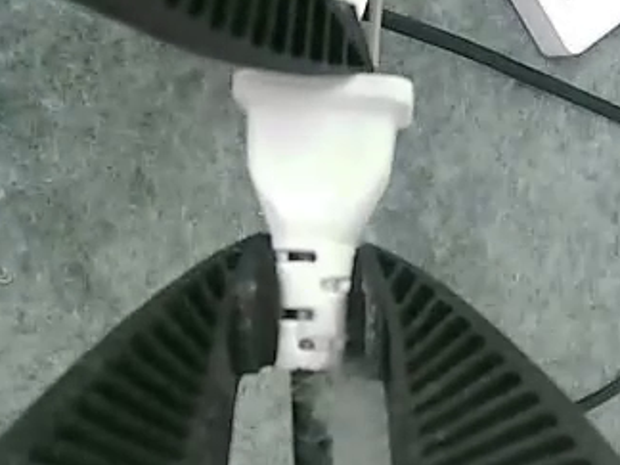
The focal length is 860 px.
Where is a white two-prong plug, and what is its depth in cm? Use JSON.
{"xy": [322, 152], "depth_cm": 13.7}
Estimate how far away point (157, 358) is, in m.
0.105
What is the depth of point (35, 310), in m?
0.239
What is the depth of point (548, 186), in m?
0.299
